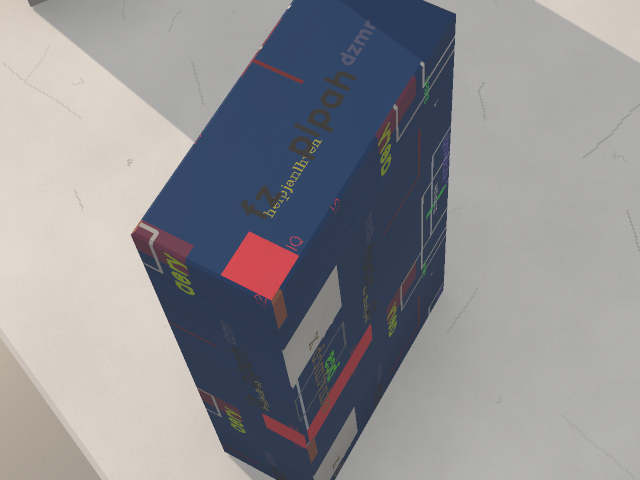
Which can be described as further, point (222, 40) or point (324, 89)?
point (222, 40)

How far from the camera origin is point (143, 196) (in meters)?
0.494

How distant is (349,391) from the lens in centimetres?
39.9

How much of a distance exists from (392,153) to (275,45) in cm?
3.9

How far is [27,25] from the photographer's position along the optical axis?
1.750 feet

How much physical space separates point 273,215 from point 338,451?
14.7 cm

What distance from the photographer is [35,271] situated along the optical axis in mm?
483

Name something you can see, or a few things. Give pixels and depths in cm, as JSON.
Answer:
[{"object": "box", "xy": [310, 229], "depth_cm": 29.6}]

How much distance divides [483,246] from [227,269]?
0.653ft

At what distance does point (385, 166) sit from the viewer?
0.324 meters

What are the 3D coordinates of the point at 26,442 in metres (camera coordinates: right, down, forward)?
(-0.320, 0.221, 1.426)

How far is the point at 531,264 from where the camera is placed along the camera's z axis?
471 millimetres

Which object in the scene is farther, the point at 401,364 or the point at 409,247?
the point at 401,364

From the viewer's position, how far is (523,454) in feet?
1.442

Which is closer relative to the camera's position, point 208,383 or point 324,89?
point 324,89

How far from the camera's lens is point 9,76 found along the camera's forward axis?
52.3cm

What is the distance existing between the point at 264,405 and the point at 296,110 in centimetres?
9.5

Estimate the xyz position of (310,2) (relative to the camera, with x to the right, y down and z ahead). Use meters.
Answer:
(-0.002, -0.059, 0.325)
